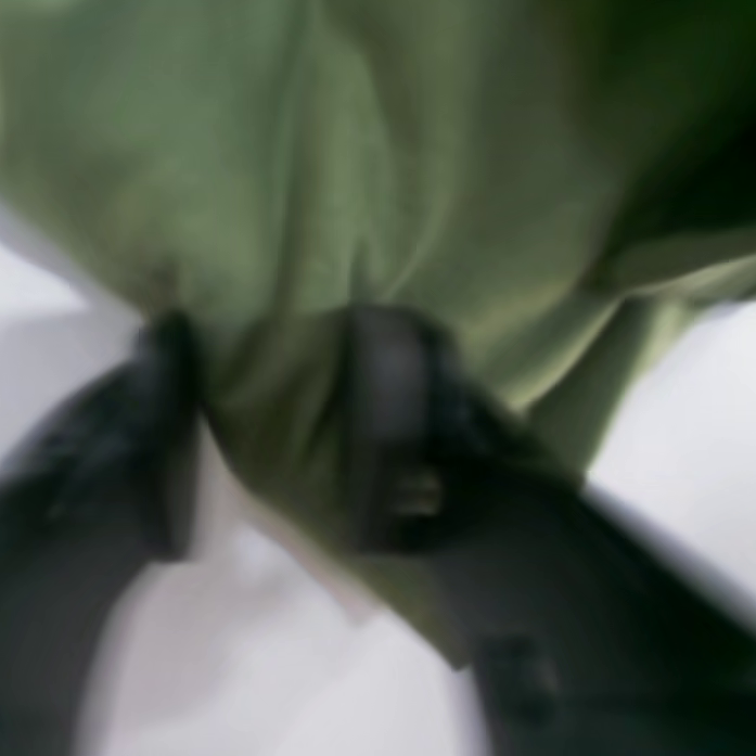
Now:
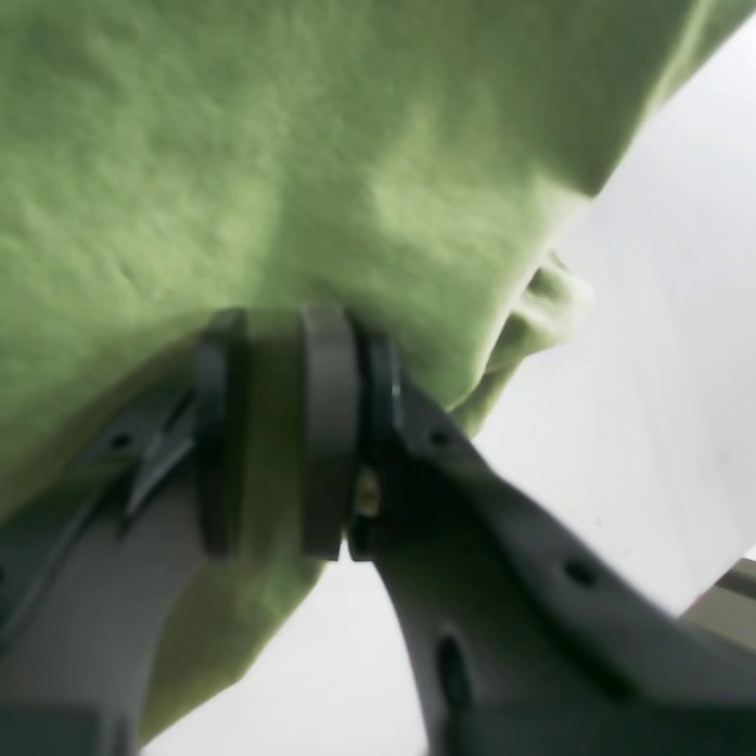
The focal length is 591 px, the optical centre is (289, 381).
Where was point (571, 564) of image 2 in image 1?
on the gripper
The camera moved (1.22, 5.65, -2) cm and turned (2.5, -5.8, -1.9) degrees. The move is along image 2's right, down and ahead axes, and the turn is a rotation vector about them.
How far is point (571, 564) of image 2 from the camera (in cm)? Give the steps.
Match in image 1: it moves with the camera, so can't triangulate
Estimated depth ≈ 6.2 cm
